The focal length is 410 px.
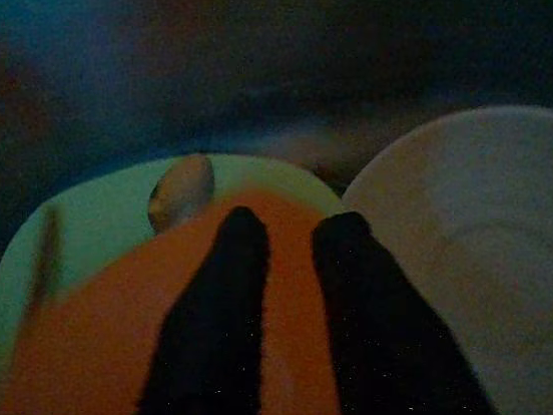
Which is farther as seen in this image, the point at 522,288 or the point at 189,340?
the point at 522,288

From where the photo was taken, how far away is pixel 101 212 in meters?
0.257

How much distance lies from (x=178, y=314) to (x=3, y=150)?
229 millimetres

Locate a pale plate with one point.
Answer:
[473, 242]

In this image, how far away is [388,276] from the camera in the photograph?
73 mm

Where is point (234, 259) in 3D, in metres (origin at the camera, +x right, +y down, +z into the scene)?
(-0.008, 0.010, 0.078)

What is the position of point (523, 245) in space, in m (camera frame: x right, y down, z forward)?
(0.136, 0.021, 0.228)

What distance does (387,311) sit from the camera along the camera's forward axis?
0.216ft

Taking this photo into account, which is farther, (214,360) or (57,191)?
(57,191)

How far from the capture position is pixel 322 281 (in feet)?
0.275

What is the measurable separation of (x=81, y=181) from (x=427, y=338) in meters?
0.266

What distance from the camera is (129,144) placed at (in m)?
0.271

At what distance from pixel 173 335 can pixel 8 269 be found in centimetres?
23.0

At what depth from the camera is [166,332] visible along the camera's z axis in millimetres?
62

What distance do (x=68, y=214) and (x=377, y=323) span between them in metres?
0.242

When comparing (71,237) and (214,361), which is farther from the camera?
(71,237)

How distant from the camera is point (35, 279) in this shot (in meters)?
0.234

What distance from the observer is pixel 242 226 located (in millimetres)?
92
